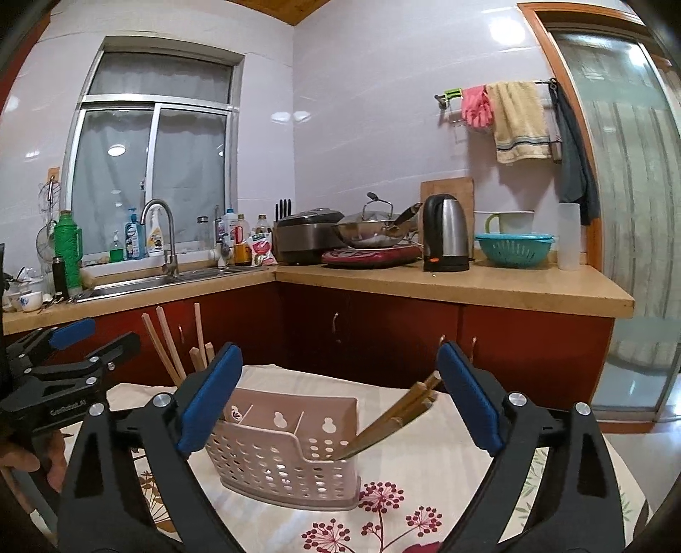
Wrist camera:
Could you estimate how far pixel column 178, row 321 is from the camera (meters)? Close to 0.734 m.
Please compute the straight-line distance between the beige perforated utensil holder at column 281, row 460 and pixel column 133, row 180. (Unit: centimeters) Close to 163.5 cm.
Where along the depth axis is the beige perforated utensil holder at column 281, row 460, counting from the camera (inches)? Approximately 8.2 in.
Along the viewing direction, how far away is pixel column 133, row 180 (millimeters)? Roughly 1105 mm.
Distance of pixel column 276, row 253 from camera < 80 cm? No.
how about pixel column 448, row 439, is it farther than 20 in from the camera No.
